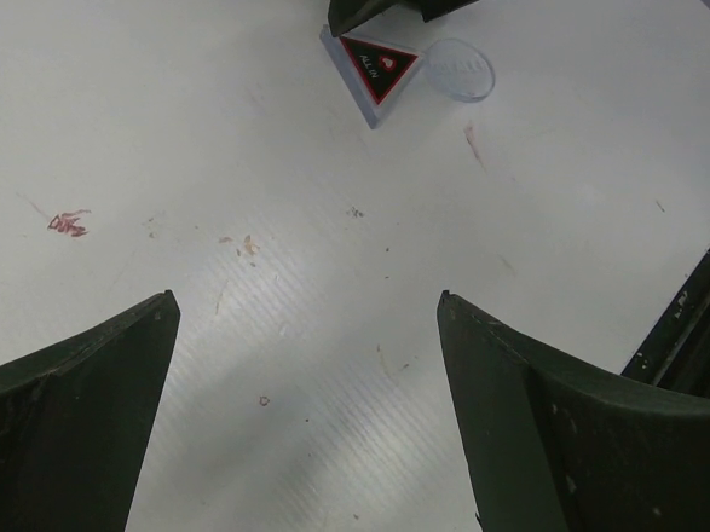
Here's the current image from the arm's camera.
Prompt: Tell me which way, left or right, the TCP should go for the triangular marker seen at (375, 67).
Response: Right

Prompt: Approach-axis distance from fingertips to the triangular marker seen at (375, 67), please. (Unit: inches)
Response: About 7.3 in

